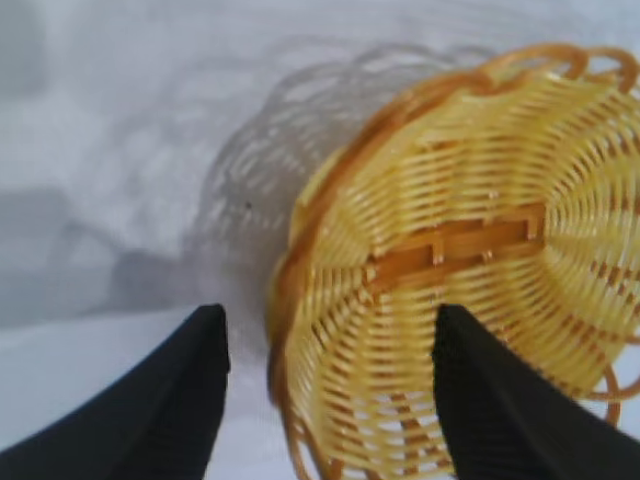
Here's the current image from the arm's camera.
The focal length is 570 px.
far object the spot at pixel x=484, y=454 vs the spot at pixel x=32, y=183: spot at pixel x=32, y=183
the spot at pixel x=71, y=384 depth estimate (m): 0.145
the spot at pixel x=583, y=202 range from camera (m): 0.193
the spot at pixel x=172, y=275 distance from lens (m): 0.152
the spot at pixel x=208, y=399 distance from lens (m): 0.107
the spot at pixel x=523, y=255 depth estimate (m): 0.190
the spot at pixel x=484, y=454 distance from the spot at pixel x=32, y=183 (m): 0.111
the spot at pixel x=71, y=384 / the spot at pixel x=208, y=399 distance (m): 0.056
